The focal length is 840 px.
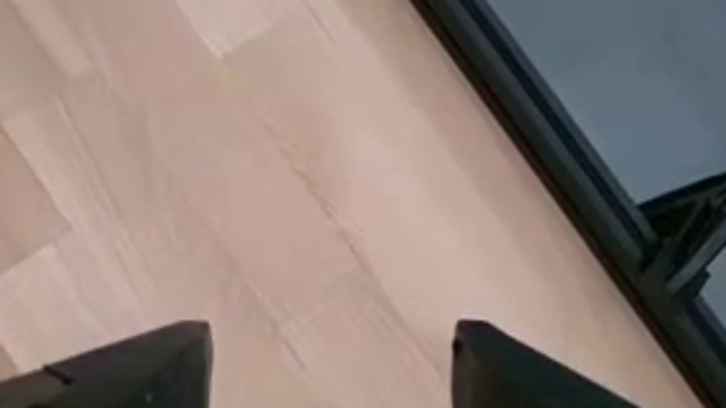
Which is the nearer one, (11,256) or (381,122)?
(11,256)

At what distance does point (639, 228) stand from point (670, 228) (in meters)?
0.017

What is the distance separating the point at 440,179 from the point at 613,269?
0.095m

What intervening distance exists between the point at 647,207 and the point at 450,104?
0.110 m

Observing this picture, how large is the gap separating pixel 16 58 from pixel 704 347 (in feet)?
1.093

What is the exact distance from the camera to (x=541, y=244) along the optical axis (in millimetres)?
409

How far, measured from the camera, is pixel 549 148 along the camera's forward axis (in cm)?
41.1

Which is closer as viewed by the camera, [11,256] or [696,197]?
[11,256]

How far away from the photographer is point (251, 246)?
1.152 feet

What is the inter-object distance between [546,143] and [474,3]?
0.245 ft

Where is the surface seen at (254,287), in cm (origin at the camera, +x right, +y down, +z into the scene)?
(-4.6, 3.5, 34.7)

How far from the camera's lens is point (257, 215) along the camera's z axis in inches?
14.01

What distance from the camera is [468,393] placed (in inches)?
3.91

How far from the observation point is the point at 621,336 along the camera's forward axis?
0.412 meters

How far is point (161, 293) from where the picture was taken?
1.084 feet

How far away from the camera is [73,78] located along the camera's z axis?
34.0 centimetres

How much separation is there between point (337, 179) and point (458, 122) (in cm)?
7.1

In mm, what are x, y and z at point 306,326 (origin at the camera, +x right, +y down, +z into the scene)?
(-25, 52, 352)

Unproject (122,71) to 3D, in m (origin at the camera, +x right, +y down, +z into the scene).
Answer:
(-0.103, -0.057, 0.349)

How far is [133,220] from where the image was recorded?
0.334m
